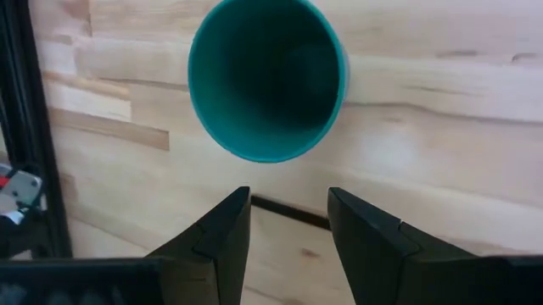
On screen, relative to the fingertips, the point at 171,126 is higher.
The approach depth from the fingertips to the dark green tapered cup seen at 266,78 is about 11.7 centimetres.
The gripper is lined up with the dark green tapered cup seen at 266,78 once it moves 1.3 centimetres to the left and 3.3 centimetres up.
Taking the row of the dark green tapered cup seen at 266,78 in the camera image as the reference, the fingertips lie below it.
